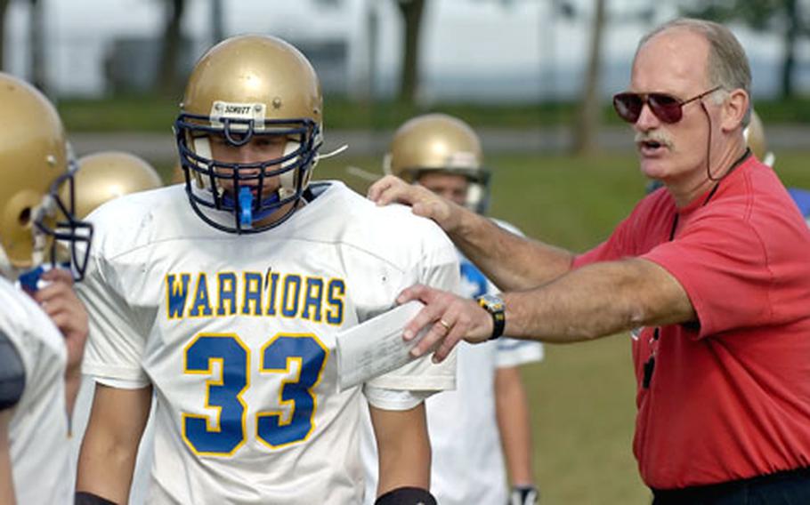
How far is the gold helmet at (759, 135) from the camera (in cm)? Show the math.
Edge pixels: (752, 110), (772, 167)
Actual span ~ 23.6 cm
Apparent span = sqrt((772 - 752)**2 + (167 - 110)**2) = 60 px
Focal length ~ 3290 px
Distance from the camera = focal length * actual span / apparent span = 3290 * 23.6 / 60 = 1294.1 cm
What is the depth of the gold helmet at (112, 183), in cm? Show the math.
Edge pixels: (75, 214), (161, 179)
Actual span ~ 30.5 cm
Apparent span = sqrt((161 - 75)**2 + (214 - 179)**2) = 93 px
Distance from the camera = focal length * actual span / apparent span = 3290 * 30.5 / 93 = 1079.0 cm
